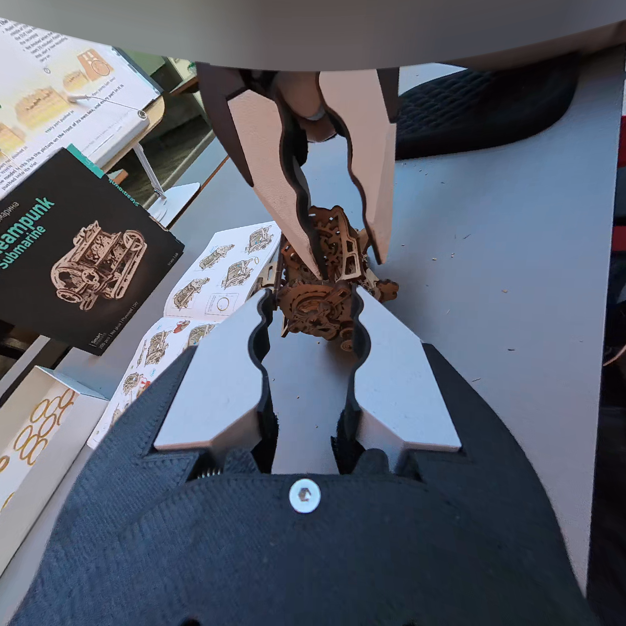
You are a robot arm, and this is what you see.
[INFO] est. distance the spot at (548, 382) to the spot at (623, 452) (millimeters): 122
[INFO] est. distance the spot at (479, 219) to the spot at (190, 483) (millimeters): 244
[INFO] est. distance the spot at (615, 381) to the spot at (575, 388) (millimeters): 116
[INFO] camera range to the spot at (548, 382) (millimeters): 136
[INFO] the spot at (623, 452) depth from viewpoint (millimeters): 183
